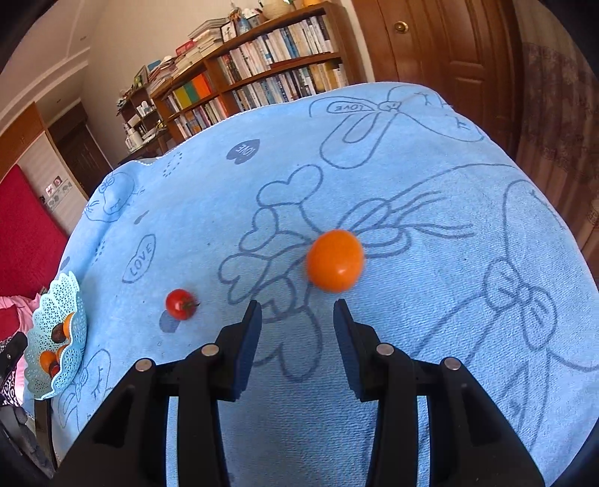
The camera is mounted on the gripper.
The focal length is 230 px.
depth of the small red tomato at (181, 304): 6.5 inches
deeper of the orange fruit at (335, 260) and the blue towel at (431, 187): The blue towel
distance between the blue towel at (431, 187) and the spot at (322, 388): 7.4 inches
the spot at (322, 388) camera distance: 4.5 inches
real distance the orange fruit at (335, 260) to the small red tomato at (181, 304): 4.9 inches
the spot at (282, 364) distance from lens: 5.2 inches
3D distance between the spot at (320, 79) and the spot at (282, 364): 47.0 inches
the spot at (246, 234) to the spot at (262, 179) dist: 3.4 inches
